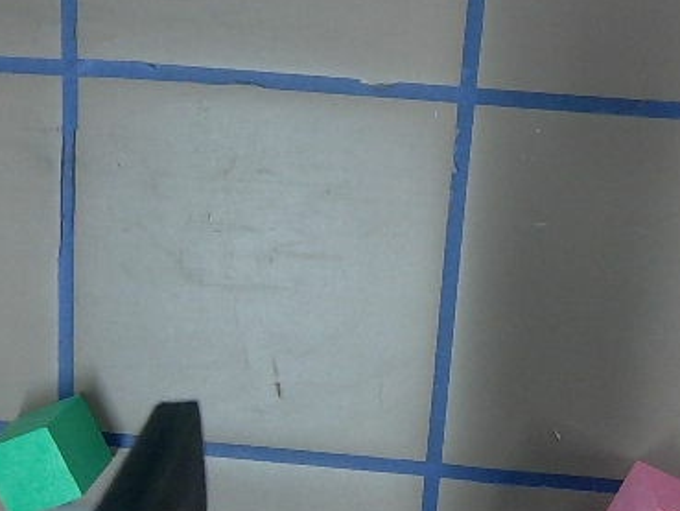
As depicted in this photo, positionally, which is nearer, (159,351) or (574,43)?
(574,43)

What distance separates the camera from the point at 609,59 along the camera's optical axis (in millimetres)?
480

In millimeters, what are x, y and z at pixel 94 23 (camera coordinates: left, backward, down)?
(145, -513, -138)

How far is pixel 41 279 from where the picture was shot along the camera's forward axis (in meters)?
0.553

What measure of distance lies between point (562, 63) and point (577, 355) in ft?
0.575

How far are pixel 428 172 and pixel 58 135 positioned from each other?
22.5 cm

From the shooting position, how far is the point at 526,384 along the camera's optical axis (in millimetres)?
528

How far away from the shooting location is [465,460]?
1.782ft

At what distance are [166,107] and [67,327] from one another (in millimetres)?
154

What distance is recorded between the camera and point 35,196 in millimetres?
541

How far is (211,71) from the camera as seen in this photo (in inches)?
20.10

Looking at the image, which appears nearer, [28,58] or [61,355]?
[28,58]

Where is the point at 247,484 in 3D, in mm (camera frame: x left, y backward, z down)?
(58, -565, 146)

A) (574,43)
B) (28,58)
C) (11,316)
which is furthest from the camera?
(11,316)

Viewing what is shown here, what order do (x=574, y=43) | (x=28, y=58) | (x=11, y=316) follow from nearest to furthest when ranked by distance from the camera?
(x=574, y=43)
(x=28, y=58)
(x=11, y=316)

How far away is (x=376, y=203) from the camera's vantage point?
0.515 metres

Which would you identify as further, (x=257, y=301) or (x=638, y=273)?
(x=257, y=301)

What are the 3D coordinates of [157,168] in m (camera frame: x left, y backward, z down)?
(0.110, -0.528, -0.053)

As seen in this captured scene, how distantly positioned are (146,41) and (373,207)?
16.6 centimetres

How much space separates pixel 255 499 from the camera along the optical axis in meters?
0.567

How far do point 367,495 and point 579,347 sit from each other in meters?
0.164

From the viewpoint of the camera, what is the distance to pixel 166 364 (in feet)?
1.821

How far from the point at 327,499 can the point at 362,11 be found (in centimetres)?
30.4
